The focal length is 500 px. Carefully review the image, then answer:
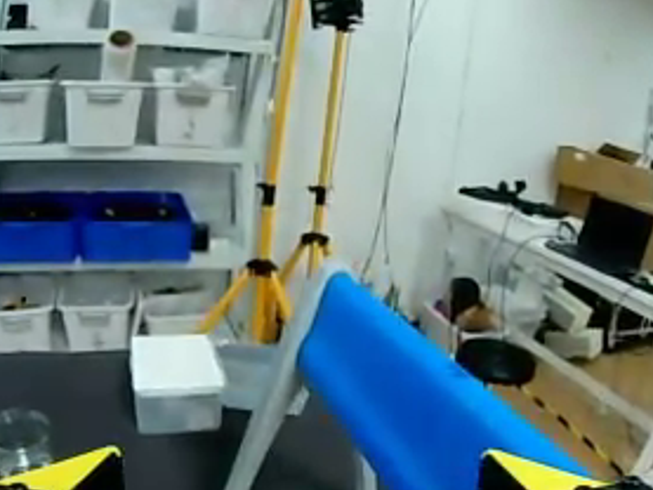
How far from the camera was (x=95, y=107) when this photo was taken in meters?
1.496

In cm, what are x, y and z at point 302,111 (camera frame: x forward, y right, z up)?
(235.4, -11.0, 64.6)

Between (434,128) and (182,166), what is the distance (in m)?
1.386

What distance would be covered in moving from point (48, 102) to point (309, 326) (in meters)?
1.644

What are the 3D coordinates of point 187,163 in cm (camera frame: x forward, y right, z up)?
(225.4, -64.7, 38.8)

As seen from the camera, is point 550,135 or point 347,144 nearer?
point 347,144

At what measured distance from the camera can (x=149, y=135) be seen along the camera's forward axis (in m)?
1.762

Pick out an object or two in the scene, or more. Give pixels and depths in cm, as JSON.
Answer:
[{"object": "blue roller", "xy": [425, 415], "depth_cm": 21.1}]

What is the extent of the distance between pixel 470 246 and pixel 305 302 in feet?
8.932

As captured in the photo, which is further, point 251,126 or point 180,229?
point 251,126

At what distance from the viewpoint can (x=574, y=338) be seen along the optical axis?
260.6 cm

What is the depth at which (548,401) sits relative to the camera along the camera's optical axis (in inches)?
85.28

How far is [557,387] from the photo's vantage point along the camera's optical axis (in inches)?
90.68

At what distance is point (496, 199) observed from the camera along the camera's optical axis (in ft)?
7.459

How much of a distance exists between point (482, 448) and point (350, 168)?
7.996 ft

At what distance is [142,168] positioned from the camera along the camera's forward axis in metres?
2.187

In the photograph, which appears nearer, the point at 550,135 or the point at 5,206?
the point at 5,206

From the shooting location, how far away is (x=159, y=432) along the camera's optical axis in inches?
20.67
